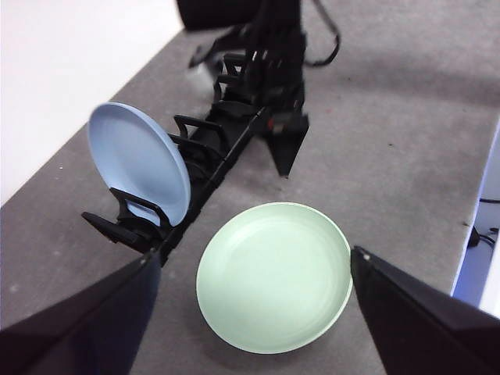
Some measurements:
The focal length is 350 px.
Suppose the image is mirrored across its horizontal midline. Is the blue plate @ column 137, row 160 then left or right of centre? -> left
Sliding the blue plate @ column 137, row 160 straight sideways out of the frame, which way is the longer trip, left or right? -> right
